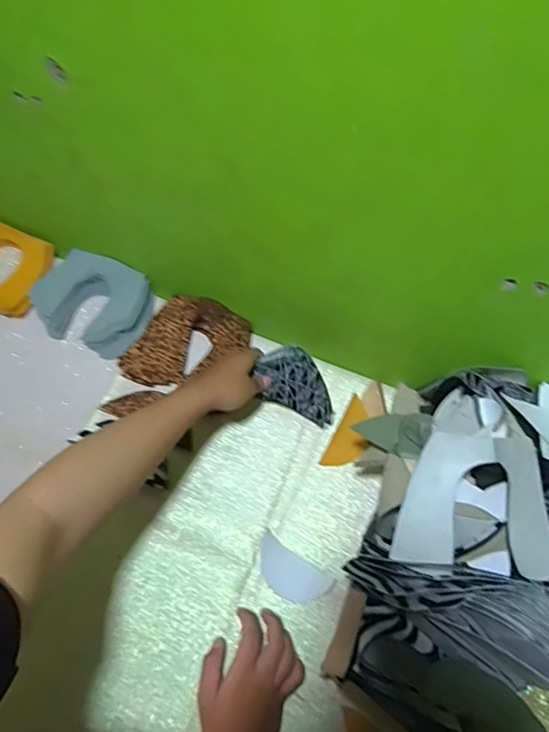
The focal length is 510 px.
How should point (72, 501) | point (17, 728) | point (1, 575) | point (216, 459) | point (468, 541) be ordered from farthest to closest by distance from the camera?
point (216, 459)
point (17, 728)
point (468, 541)
point (72, 501)
point (1, 575)

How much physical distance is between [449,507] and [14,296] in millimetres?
623

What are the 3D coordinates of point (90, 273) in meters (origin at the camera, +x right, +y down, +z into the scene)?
(-0.263, -0.133, 0.718)

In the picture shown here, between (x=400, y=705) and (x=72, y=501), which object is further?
(x=400, y=705)

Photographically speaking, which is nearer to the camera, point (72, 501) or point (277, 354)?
point (72, 501)

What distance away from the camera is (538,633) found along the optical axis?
0.421m

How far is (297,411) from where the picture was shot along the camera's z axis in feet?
2.146

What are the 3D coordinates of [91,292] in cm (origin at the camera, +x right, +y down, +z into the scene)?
(-26.1, -10.6, 71.8)

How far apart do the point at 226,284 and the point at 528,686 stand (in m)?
0.519

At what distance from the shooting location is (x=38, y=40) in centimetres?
42.8

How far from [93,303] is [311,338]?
0.312 m

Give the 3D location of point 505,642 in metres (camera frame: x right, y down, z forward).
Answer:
(0.189, 0.226, 0.435)

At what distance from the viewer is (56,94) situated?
47.8 centimetres

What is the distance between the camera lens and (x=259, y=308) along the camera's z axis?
68.7cm

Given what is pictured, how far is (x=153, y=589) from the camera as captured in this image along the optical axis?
0.576 metres

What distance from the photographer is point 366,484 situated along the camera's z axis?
2.105 feet

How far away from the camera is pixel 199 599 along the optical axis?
577 millimetres

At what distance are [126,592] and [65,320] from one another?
36.4 cm

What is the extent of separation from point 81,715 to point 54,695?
0.033 m

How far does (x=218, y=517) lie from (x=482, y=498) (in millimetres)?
294

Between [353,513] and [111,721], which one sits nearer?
[111,721]

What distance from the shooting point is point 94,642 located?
0.557 meters

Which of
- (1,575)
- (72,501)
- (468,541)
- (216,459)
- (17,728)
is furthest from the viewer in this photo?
(216,459)
